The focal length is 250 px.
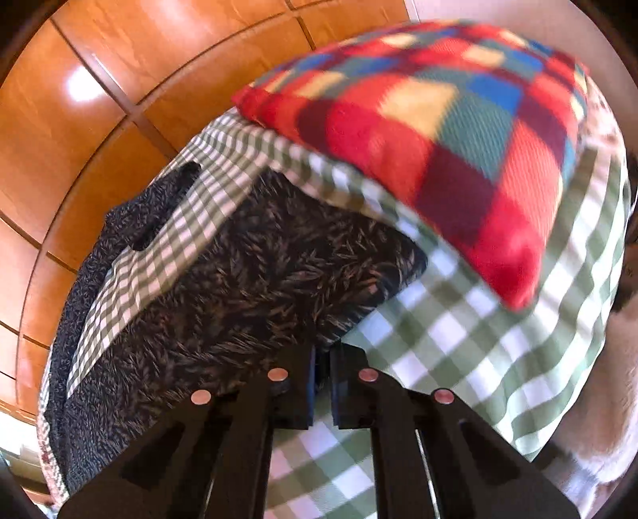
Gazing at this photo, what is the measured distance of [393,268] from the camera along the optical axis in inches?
4.66

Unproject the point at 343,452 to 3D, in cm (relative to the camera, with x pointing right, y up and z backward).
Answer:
(1.2, -9.0, -9.5)

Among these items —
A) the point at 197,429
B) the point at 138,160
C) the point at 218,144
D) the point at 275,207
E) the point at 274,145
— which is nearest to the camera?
the point at 197,429

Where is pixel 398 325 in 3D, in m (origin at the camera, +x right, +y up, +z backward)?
(0.041, -0.029, -0.117)

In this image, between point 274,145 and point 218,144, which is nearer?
point 274,145

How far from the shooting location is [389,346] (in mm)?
114

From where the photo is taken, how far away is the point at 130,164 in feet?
1.135

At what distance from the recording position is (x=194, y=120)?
366 mm

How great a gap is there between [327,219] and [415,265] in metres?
0.067

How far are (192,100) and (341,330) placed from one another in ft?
1.555

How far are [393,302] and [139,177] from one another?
0.510m

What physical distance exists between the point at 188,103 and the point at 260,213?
358 millimetres

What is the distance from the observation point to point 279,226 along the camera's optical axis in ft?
0.576

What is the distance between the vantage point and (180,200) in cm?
27.5

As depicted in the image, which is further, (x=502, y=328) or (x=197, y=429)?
(x=502, y=328)

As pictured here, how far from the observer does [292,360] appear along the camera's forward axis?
9.0 cm

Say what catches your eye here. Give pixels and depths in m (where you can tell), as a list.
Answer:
- checked cover [459, 351]: 0.100 m
- pants [239, 280]

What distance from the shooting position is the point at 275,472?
0.099m
